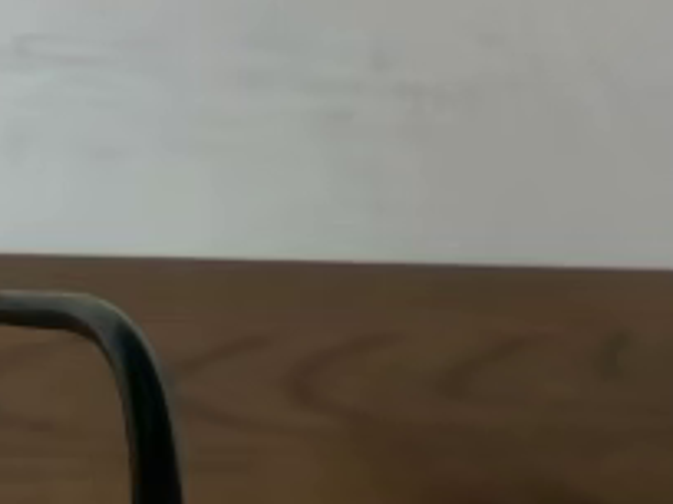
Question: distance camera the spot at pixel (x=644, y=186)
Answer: 80.3 centimetres, roughly.

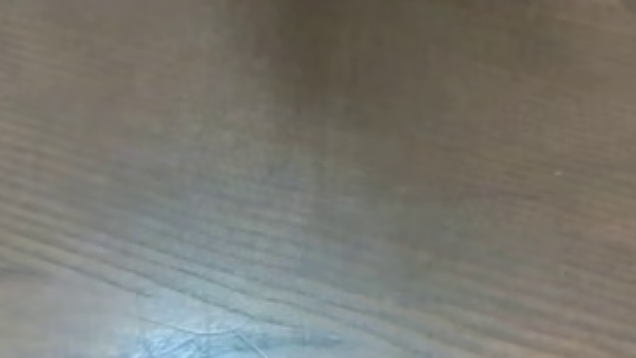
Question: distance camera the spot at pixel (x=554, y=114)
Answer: 32.3 centimetres, roughly.

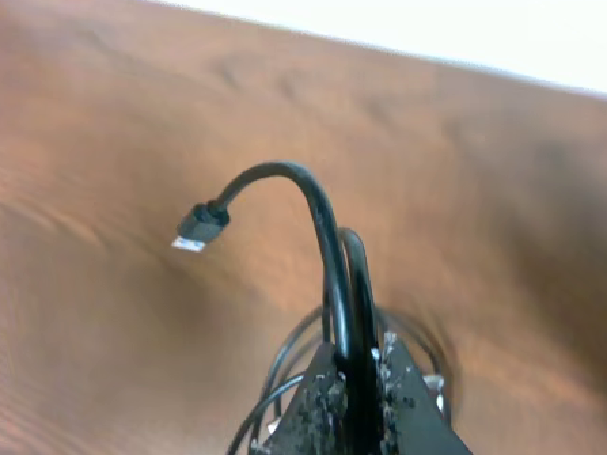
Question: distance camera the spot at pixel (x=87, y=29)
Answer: 63.4 centimetres, roughly.

